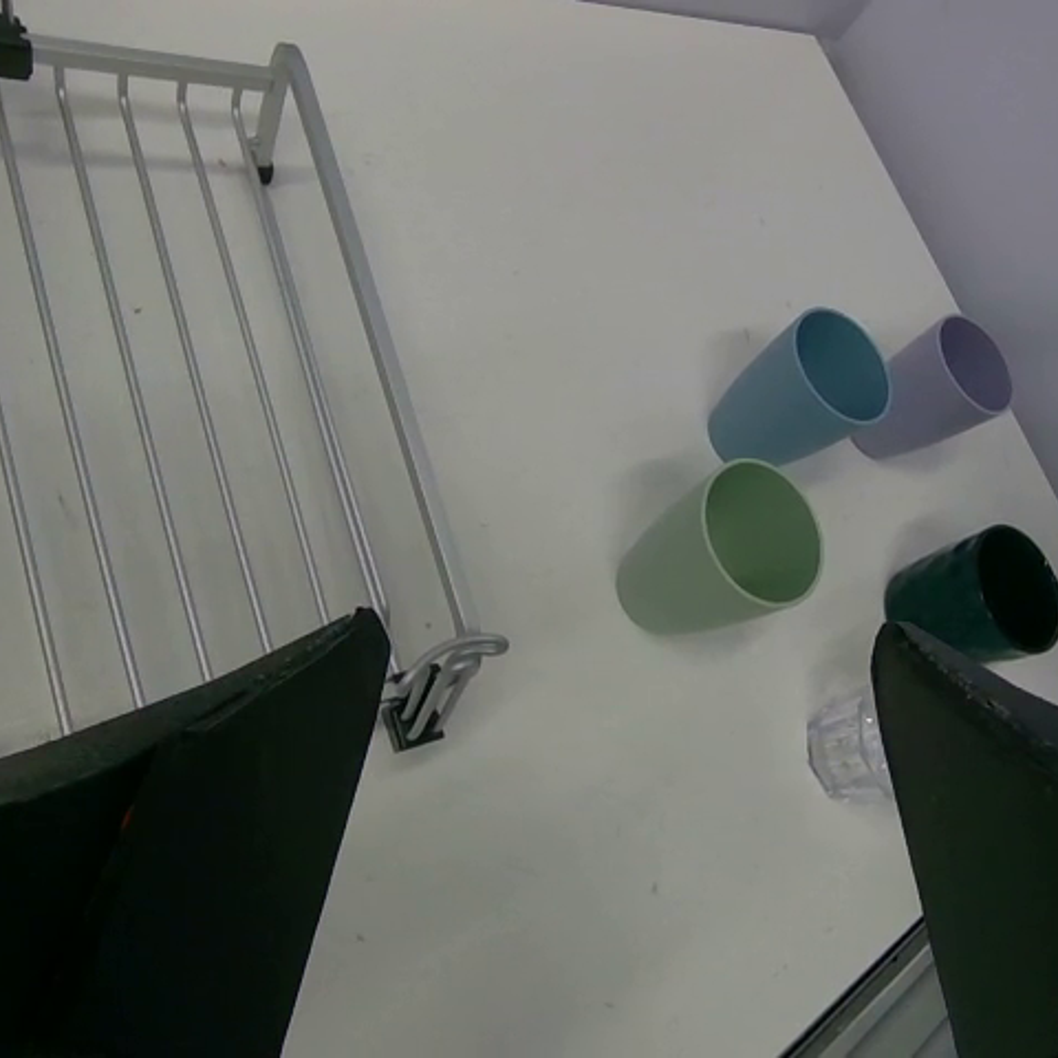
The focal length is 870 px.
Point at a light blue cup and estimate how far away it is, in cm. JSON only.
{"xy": [799, 395], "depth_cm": 49.6}
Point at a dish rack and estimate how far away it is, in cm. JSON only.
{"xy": [181, 479], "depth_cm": 38.8}
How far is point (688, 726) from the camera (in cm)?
49.1
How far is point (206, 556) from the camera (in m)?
0.383
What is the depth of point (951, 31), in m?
0.792
